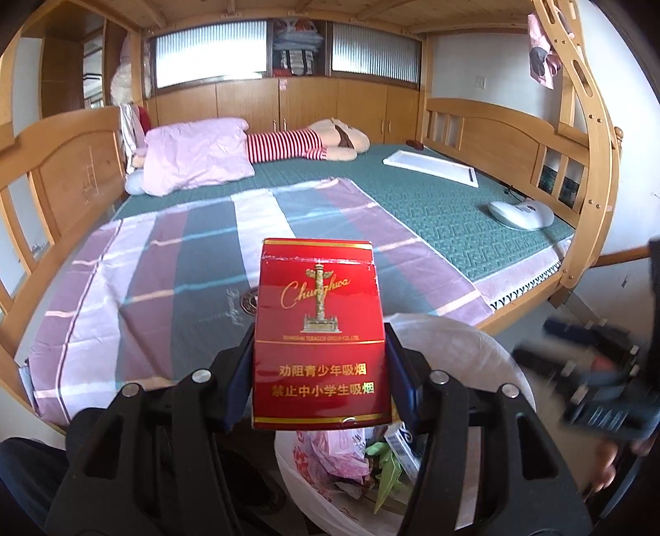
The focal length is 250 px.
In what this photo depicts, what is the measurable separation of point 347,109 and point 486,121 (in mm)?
895

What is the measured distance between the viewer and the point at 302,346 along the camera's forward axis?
9.6cm

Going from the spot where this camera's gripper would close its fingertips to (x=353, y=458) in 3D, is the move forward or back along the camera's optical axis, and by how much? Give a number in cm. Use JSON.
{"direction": "forward", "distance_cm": 9.0}

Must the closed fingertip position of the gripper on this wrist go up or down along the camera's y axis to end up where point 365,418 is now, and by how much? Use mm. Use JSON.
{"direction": "down", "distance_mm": 26}

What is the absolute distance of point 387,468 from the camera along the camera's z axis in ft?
0.761

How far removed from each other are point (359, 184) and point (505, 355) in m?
0.789

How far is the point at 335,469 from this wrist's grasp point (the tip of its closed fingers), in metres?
0.208

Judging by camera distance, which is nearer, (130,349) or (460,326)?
(460,326)

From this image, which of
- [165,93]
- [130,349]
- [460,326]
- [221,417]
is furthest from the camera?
[165,93]

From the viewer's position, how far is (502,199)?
89.6 cm

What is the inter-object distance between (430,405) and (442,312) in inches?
15.21

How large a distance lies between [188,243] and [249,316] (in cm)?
30.5

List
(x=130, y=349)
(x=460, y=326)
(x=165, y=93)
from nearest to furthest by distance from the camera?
(x=460, y=326) → (x=130, y=349) → (x=165, y=93)

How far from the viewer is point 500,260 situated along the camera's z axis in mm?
529

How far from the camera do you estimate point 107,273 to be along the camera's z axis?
462 mm

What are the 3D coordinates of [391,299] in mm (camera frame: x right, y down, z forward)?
(125, 59, 429)

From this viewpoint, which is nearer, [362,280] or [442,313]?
[362,280]

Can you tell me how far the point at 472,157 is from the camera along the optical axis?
1.247m

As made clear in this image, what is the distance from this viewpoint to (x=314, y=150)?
3.860 ft

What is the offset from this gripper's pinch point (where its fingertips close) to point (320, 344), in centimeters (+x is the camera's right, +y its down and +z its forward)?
(0.1, -0.3, -3.3)

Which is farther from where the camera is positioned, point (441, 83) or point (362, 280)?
point (441, 83)

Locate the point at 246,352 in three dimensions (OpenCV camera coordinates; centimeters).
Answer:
(-2.8, 3.4, 9.1)

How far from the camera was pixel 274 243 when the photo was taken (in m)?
0.118

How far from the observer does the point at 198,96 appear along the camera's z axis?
1.120 m

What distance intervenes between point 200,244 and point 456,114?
5.431 ft

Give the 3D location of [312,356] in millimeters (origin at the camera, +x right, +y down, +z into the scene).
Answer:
(-3, 36, 95)

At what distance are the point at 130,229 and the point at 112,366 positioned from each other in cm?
52.7
